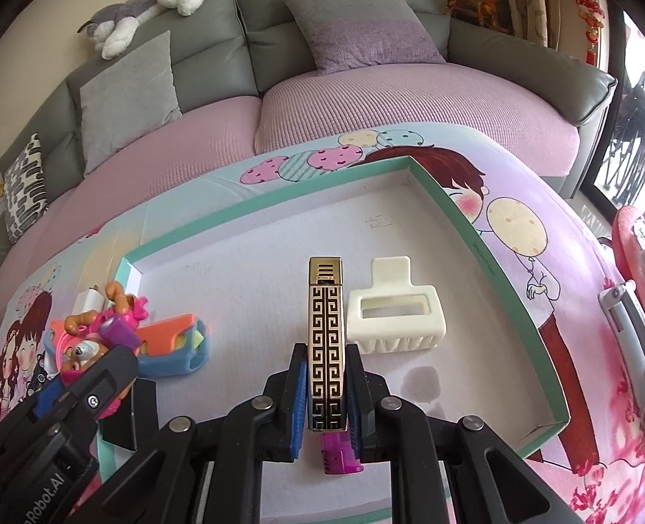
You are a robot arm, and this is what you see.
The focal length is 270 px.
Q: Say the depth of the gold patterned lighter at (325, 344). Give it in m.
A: 0.109
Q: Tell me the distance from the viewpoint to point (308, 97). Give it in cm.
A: 47.8
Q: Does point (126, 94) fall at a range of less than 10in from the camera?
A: no
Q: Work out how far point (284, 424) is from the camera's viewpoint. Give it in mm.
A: 70
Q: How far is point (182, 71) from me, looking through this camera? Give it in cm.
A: 64.1
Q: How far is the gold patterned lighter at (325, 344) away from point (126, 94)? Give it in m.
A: 0.949
